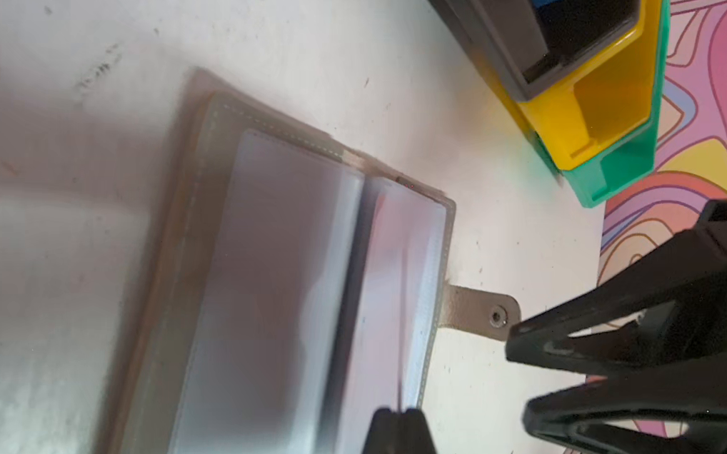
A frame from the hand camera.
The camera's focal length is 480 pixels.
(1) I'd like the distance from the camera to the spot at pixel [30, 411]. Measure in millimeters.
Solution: The depth is 103 millimeters.
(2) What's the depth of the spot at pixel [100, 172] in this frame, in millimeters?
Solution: 103 millimeters, roughly.
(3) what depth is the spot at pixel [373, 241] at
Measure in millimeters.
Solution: Roughly 182 millimeters from the viewpoint.
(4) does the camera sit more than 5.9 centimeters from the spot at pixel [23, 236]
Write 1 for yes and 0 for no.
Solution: 1
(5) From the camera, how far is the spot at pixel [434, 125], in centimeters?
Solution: 22.2 centimeters or so.
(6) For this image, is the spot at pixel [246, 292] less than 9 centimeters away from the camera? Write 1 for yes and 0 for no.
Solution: 0
